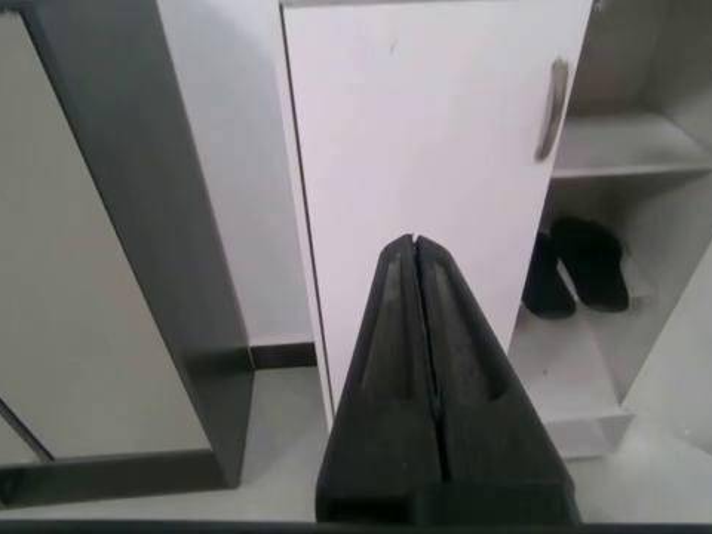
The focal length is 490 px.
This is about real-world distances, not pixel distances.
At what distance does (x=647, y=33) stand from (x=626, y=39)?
24mm

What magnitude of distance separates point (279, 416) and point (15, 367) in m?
0.42

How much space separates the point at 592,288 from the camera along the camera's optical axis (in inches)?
23.72

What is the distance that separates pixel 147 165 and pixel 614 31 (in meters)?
0.57

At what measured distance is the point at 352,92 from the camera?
37.0 cm

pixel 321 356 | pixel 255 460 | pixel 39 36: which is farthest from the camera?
pixel 255 460

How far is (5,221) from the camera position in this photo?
428 mm

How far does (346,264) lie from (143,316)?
0.22m

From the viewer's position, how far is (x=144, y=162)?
1.646 ft

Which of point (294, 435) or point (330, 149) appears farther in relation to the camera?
point (294, 435)

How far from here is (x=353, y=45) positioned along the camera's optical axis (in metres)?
0.35

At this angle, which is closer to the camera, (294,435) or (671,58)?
(671,58)

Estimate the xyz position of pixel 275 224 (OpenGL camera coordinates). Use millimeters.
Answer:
(-122, 64, -744)

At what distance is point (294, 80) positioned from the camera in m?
0.36

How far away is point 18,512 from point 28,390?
30.9cm

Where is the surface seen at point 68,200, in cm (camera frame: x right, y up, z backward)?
(-24.1, 5.5, -41.8)

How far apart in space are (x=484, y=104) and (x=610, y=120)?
278 mm

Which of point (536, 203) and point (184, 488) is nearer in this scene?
point (536, 203)

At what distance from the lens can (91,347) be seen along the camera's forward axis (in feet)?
1.75

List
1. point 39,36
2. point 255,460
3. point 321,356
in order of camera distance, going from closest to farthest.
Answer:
point 39,36 → point 321,356 → point 255,460

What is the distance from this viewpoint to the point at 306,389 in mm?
894

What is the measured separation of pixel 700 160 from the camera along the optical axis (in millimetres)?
491

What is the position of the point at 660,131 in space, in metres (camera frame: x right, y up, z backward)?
(0.351, 0.156, -0.544)
